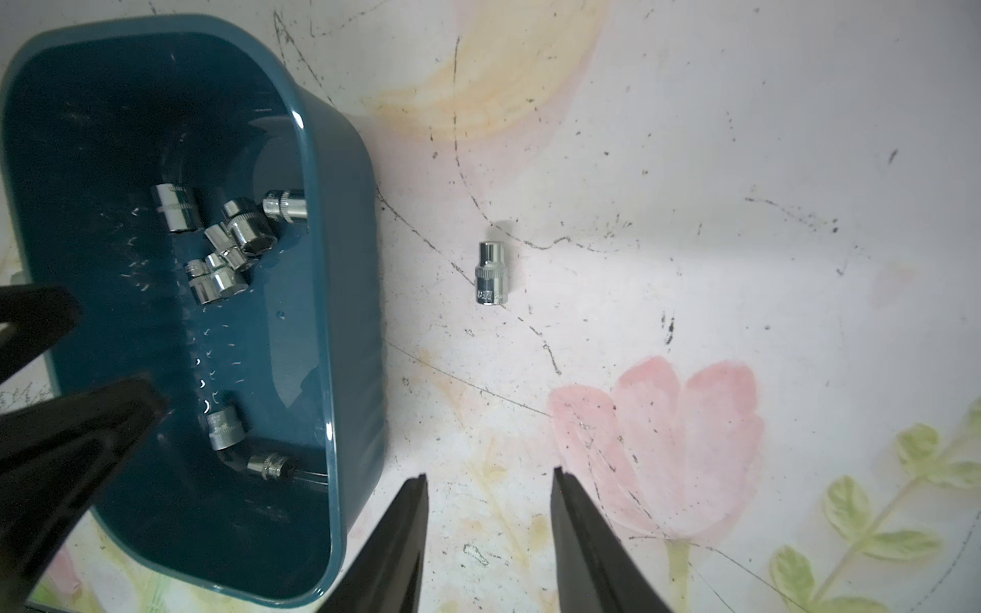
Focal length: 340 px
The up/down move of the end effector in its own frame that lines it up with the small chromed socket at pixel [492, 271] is 0.9 inches up.
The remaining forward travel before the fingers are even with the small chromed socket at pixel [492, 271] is 3.7 inches.
